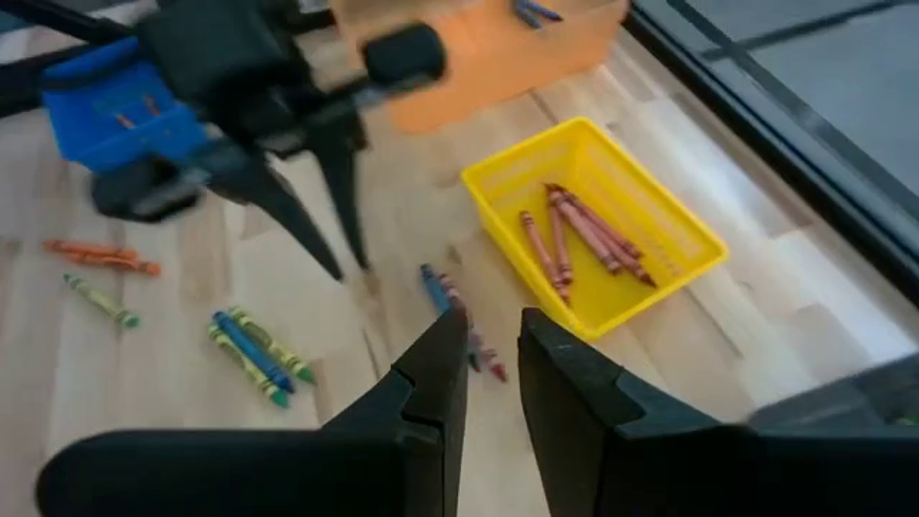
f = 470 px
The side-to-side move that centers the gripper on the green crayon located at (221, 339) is 181 millimetres to the left.
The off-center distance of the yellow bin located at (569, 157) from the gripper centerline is 80 millimetres to the right.
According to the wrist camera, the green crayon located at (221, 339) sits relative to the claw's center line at 120 millimetres down.
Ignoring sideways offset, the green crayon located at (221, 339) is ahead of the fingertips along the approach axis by 198 millimetres.
